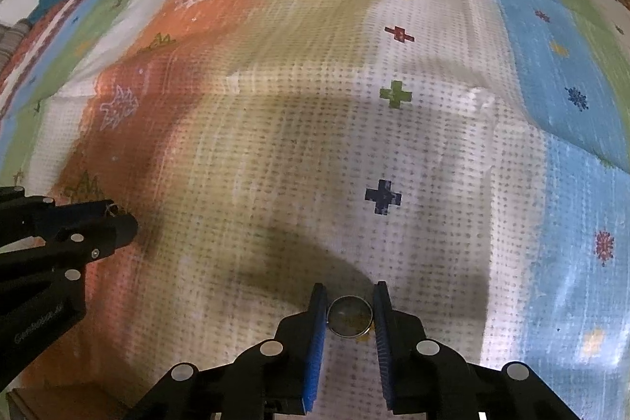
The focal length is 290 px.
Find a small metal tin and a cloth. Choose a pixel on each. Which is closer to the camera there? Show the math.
Small metal tin: at (351, 315), depth ≈ 12.0 cm
Cloth: at (232, 80), depth ≈ 14.7 cm
Compare the depths: 12.0 < 14.7
Closer to the camera: small metal tin
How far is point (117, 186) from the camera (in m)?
0.134
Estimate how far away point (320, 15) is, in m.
0.165
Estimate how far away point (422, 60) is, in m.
0.151
